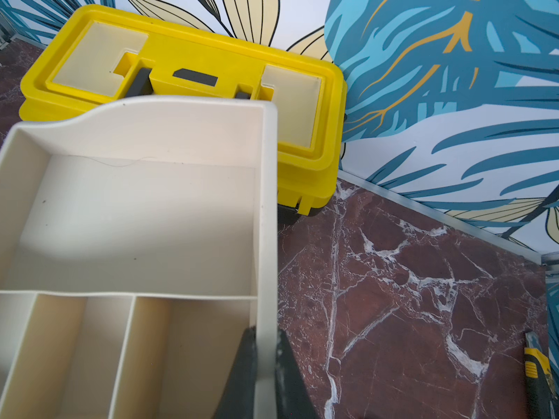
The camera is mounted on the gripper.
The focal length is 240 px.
Say which is more distant from the camera: point column 69, row 128 or point column 533, row 146.
Answer:
point column 533, row 146
Say which is more distant from the camera: point column 313, row 399 or point column 129, row 78.
Answer:
point column 313, row 399
Say which is more distant from the camera: point column 38, row 64 or the knife located at column 537, row 377.
Answer:
knife located at column 537, row 377
Say which is more distant from the camera: point column 439, row 383 or point column 11, row 257.
Answer:
point column 439, row 383
